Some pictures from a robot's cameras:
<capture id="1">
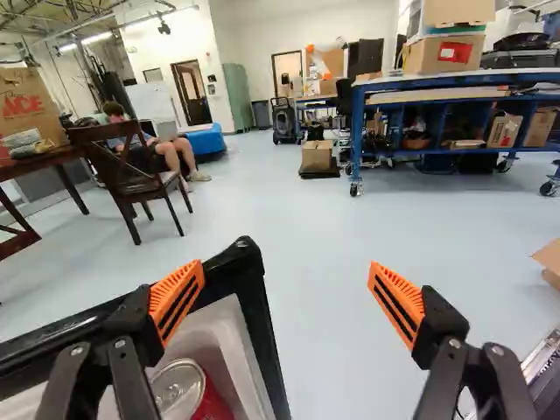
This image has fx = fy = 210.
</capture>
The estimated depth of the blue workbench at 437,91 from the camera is 1.7 meters.
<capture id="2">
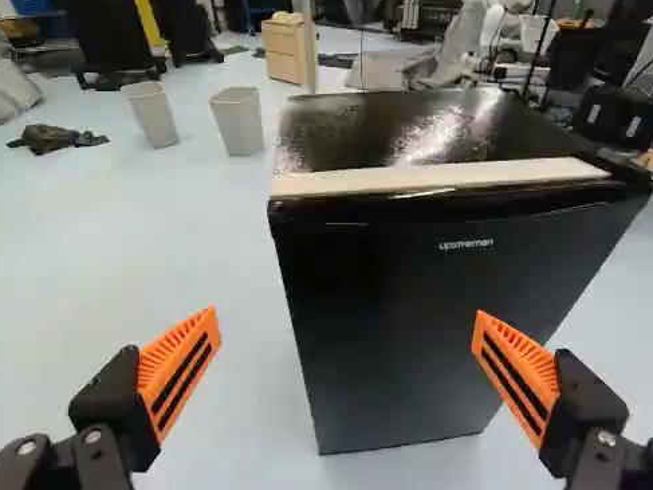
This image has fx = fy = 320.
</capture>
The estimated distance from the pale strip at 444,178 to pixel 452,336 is 0.3 meters.
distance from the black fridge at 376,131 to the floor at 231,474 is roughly 0.9 meters
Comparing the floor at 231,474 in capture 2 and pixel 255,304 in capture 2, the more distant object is pixel 255,304 in capture 2.
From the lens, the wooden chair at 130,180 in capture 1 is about 1.6 meters away.
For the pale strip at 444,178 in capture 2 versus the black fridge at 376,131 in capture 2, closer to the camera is the pale strip.
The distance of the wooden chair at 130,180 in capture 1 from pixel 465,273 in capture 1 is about 2.3 meters.
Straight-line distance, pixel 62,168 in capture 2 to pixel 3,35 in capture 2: 2.1 meters.
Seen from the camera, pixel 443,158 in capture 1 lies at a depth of 2.4 meters.
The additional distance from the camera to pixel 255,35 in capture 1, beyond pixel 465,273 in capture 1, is 5.2 meters.
